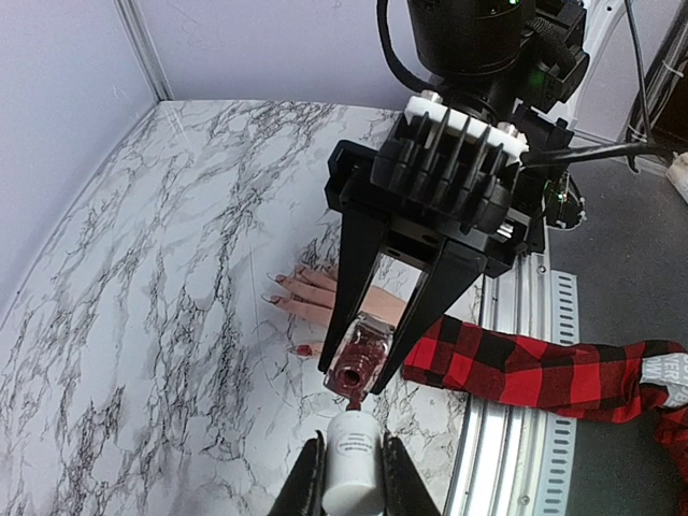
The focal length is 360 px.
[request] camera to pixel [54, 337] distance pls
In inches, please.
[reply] ~15.8 inches.
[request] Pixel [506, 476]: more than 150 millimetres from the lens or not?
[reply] Yes.
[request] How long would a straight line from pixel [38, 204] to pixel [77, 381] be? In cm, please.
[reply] ~36.0 centimetres.
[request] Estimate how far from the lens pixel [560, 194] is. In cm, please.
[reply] ~48.0 centimetres.
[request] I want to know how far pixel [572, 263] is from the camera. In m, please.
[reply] ~0.422 metres.
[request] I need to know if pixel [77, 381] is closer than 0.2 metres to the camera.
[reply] No.
